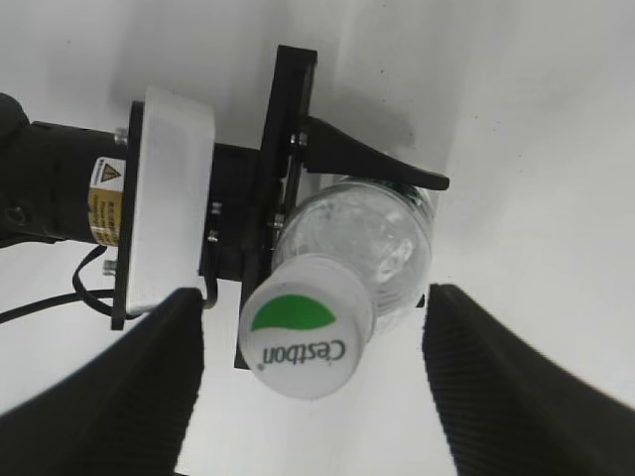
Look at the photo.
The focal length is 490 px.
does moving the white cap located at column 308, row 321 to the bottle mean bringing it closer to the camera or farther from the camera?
farther
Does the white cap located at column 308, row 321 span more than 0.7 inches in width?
yep
